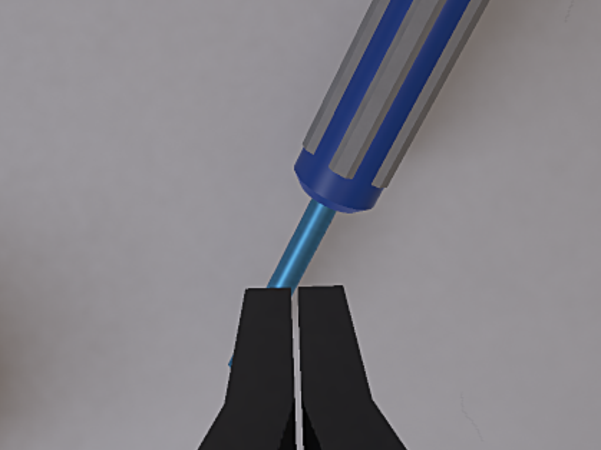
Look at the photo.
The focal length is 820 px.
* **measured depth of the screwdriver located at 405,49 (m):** 0.17
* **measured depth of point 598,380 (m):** 0.26
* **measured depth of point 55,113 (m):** 0.19
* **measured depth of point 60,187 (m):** 0.20
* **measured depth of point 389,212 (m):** 0.22
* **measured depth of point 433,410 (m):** 0.26
